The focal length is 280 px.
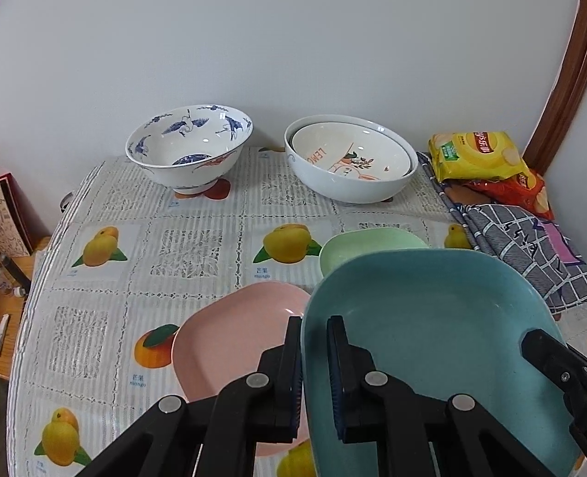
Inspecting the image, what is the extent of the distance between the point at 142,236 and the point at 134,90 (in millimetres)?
267

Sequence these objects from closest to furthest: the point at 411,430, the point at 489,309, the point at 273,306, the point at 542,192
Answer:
the point at 411,430
the point at 489,309
the point at 273,306
the point at 542,192

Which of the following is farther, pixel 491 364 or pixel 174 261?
pixel 174 261

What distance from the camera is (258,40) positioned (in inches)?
14.14

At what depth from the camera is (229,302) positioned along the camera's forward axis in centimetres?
25.3

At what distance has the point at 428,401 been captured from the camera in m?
0.067

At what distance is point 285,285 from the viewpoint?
260 mm

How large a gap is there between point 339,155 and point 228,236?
238 millimetres

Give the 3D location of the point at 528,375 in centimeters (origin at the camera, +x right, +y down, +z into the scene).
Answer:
(12.9, 7.5, 10.2)

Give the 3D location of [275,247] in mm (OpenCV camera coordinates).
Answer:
(-20, 10, 322)

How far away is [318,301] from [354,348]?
29mm

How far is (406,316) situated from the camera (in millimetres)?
136

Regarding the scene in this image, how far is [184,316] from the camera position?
26.4 cm

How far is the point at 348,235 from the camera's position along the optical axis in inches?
12.46

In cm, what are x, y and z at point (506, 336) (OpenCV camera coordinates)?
(12.2, 5.6, 12.2)

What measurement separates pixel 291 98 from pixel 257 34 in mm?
128

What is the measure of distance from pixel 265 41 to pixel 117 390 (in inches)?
19.16

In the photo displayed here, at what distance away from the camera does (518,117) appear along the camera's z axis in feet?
1.507

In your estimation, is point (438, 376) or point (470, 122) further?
point (470, 122)

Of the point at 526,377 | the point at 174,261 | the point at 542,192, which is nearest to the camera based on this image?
the point at 526,377

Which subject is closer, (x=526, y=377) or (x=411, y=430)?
(x=411, y=430)

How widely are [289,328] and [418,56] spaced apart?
1.638 ft

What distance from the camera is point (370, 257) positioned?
0.133 metres
